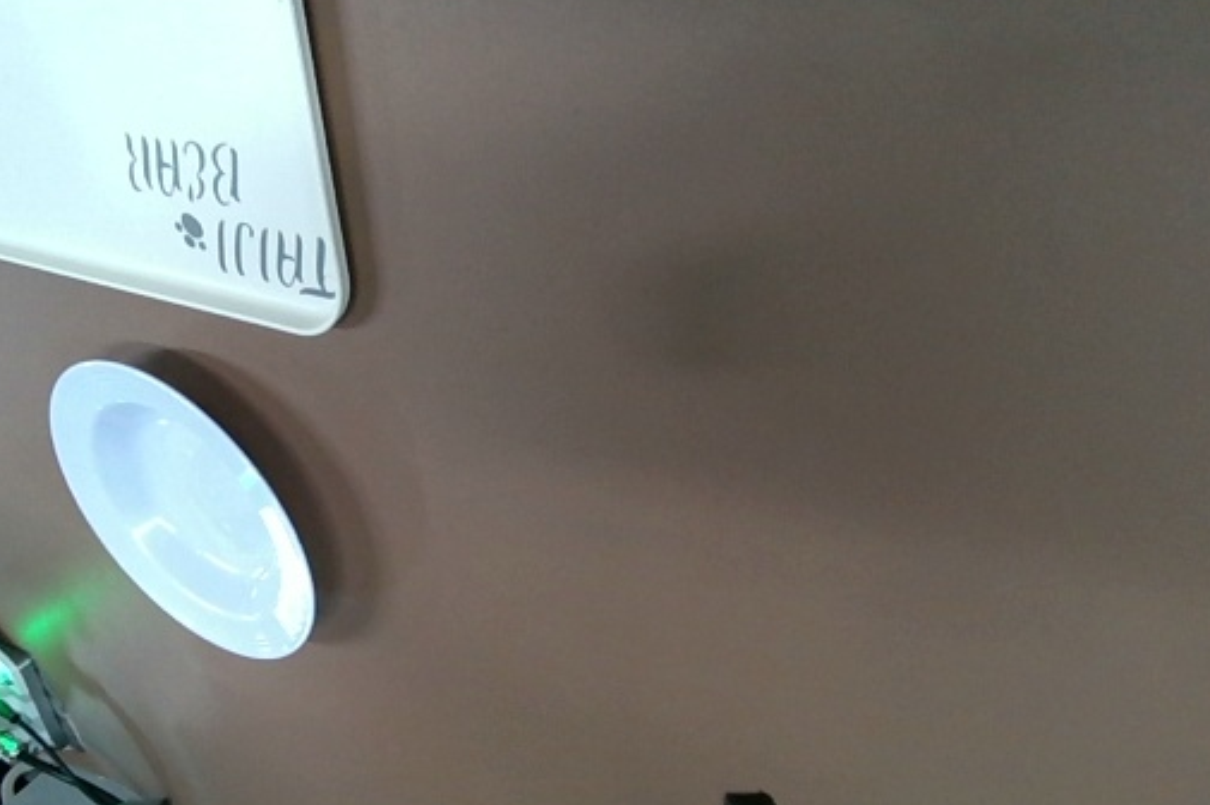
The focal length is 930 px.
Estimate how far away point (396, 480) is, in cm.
49.2
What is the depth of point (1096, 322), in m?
0.273
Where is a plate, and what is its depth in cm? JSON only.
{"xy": [168, 492], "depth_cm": 61.2}
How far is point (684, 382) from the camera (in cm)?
36.2
